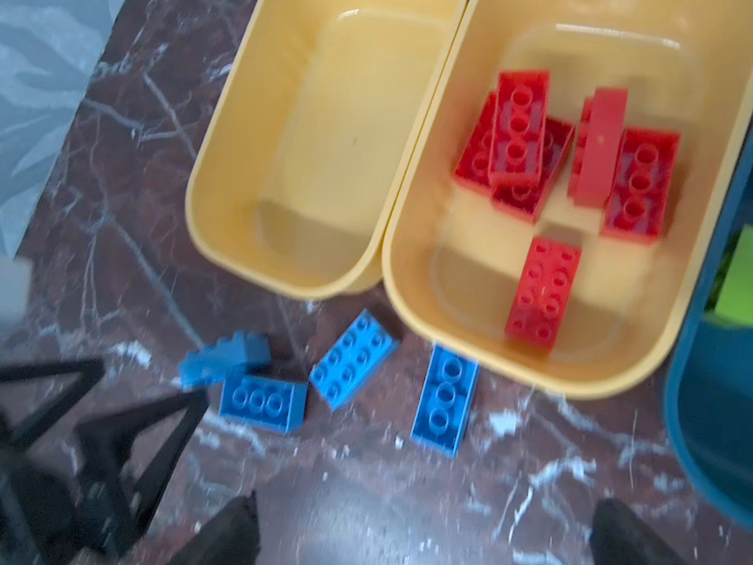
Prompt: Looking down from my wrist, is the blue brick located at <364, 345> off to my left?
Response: Yes.

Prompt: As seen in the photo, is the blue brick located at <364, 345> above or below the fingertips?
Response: Above.

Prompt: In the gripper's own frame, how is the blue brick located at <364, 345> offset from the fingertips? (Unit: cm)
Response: Left by 3.7 cm; down by 8.1 cm; forward by 18.2 cm.

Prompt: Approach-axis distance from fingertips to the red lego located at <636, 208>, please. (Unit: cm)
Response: 18.0 cm.

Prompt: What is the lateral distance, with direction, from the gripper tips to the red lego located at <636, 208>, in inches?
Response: Right by 5.4 in.

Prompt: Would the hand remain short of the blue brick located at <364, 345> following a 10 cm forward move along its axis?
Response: Yes.

